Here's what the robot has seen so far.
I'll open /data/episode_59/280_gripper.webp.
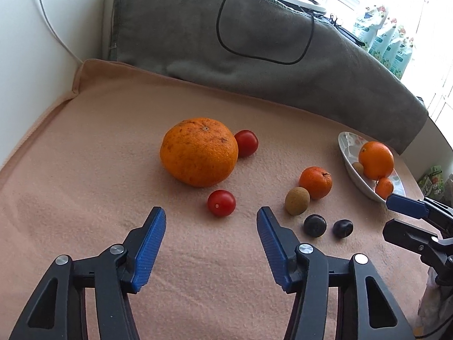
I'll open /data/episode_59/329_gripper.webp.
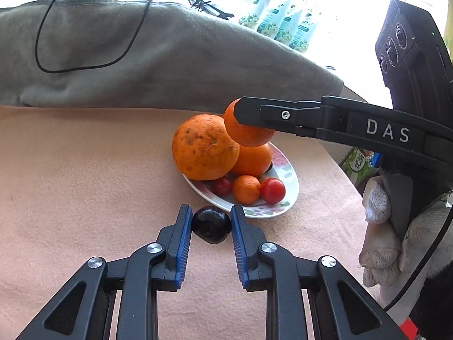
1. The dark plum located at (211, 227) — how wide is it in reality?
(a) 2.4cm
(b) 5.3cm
a
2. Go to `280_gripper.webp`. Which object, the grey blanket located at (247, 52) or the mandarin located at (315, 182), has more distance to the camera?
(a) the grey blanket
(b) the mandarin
a
